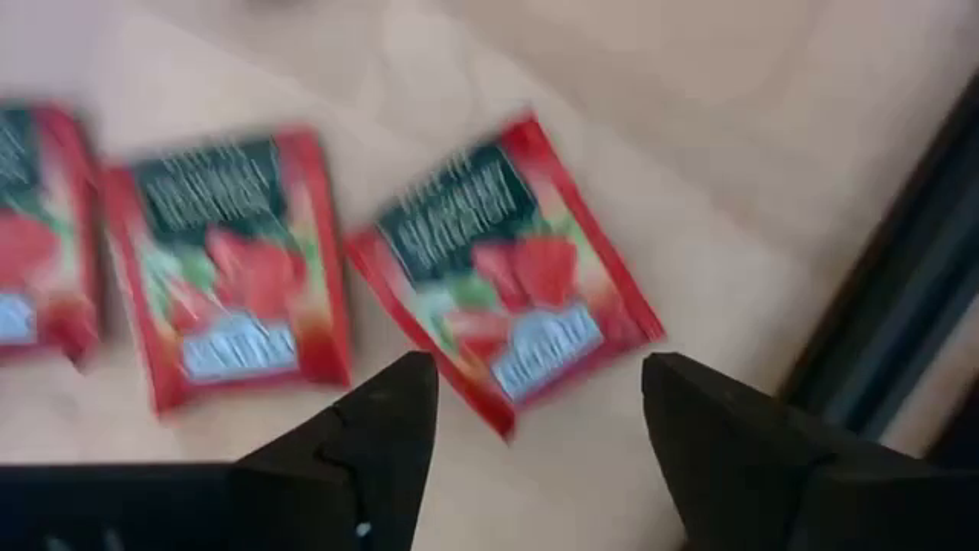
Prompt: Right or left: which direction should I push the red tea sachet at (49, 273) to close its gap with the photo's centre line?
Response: Right

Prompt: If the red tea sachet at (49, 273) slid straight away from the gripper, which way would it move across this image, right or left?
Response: Left

